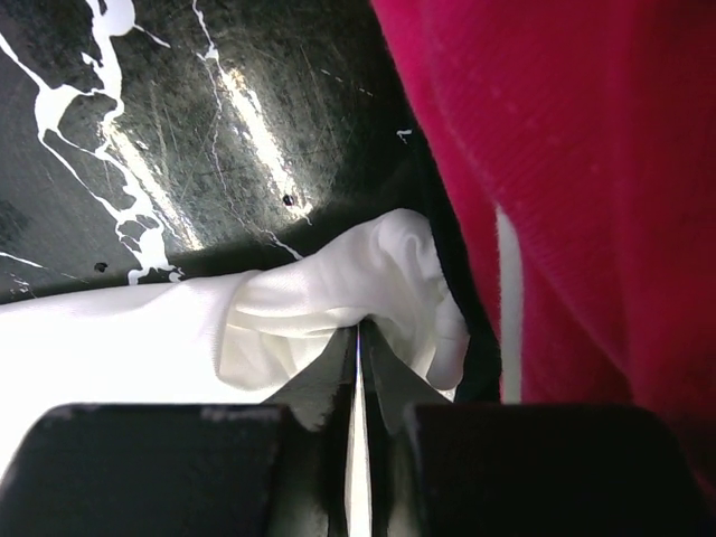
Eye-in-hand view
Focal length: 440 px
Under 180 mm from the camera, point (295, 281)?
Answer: Yes
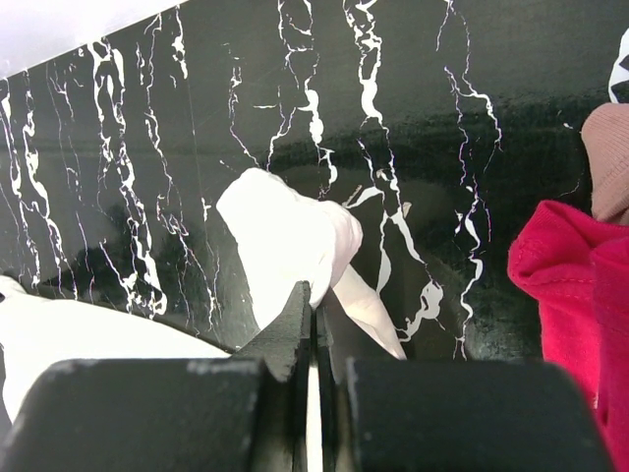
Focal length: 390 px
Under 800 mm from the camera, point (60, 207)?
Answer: Yes
